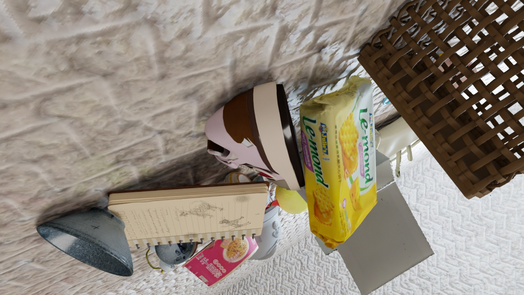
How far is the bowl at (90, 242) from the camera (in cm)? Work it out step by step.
Edges: (36, 228), (133, 270)
Actual size across the line of sight: about 14.6 cm
Apparent size = sqrt((133 - 36)^2 + (270 - 228)^2) = 106 px
Focal length: about 380 px
Depth = focal length * actual size / apparent size = 380 * 14.6 / 106 = 52.3 cm
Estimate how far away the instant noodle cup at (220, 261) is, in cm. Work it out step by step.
Edges: (198, 278), (251, 236)
Actual size across the line of sight: about 14.8 cm
Apparent size = sqrt((251 - 198)^2 + (278 - 236)^2) = 68 px
Depth = focal length * actual size / apparent size = 380 * 14.8 / 68 = 82.7 cm
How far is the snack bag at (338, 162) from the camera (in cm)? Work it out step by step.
Edges: (335, 90), (342, 243)
Actual size across the line of sight: about 23.8 cm
Apparent size = sqrt((342 - 335)^2 + (243 - 90)^2) = 153 px
Depth = focal length * actual size / apparent size = 380 * 23.8 / 153 = 59.1 cm
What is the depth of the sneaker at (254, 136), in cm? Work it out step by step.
Edges: (274, 82), (275, 184)
Actual size across the line of sight: about 15.3 cm
Apparent size = sqrt((275 - 274)^2 + (184 - 82)^2) = 102 px
Depth = focal length * actual size / apparent size = 380 * 15.3 / 102 = 57.0 cm
